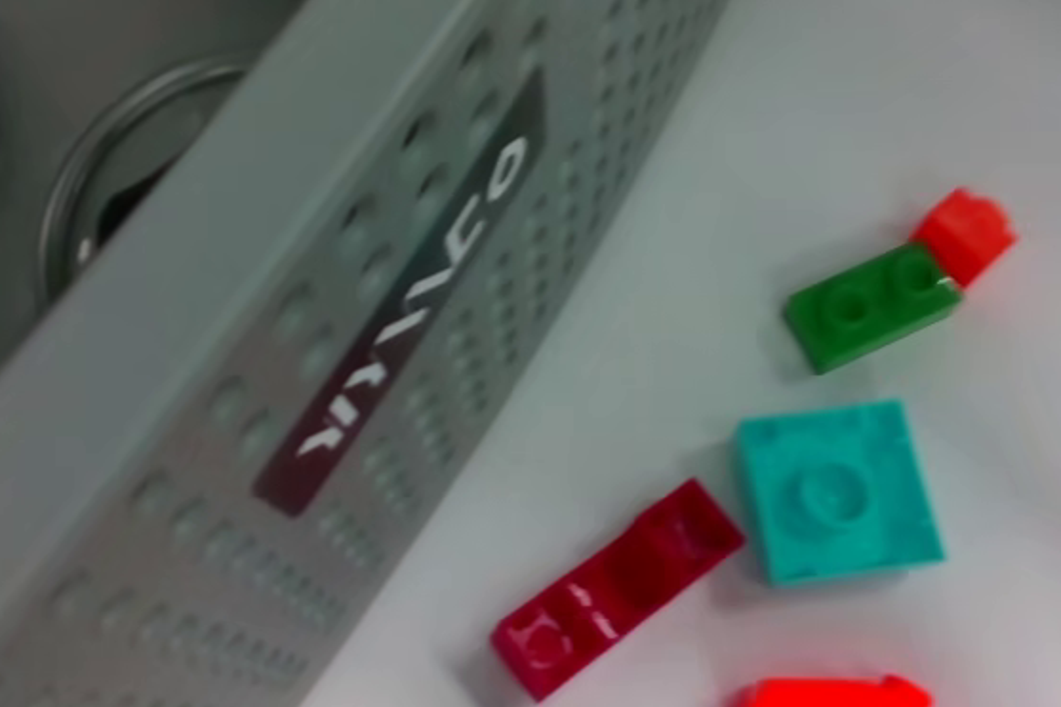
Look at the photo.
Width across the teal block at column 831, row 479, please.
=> 3.2 cm.
